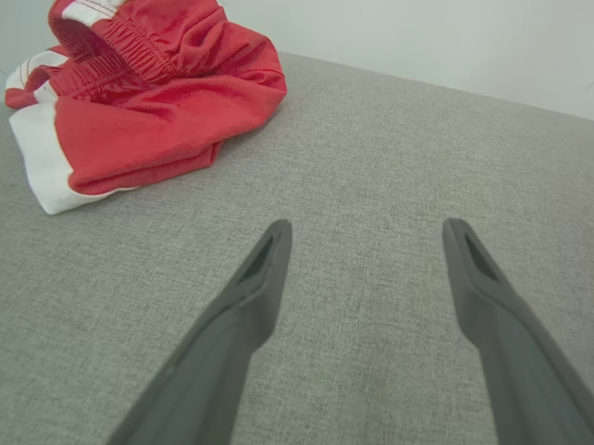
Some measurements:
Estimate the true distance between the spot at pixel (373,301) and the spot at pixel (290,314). 0.040 metres
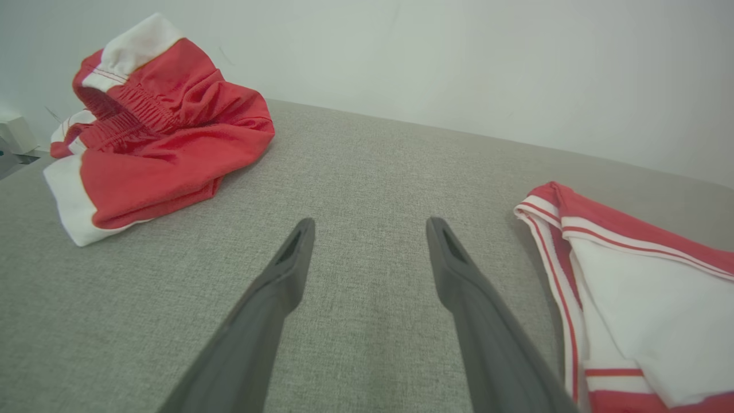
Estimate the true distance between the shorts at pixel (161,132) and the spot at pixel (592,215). 0.329 metres
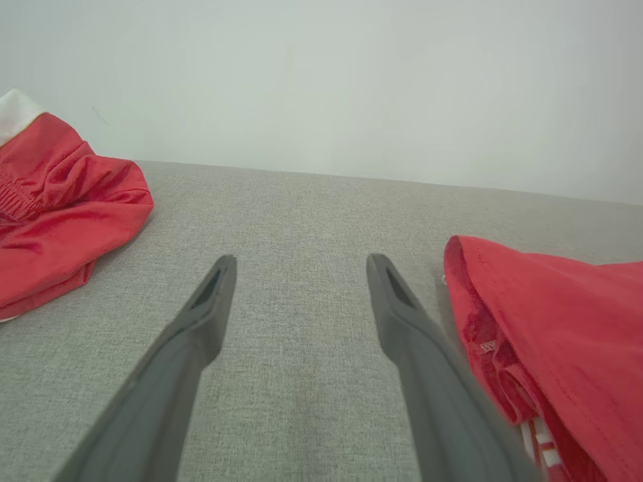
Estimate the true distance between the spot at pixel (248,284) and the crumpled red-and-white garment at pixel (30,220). 0.158 metres
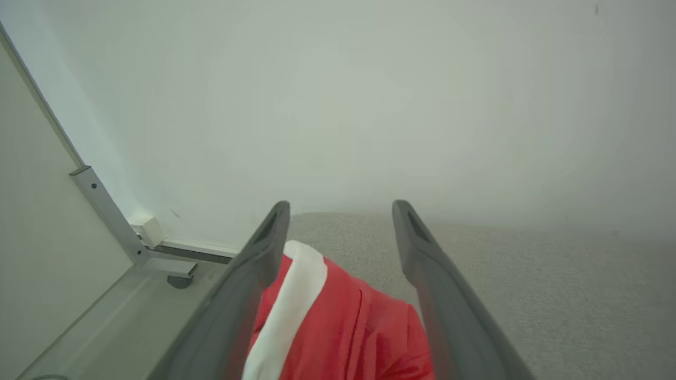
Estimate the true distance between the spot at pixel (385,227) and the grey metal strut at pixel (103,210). 0.703 metres
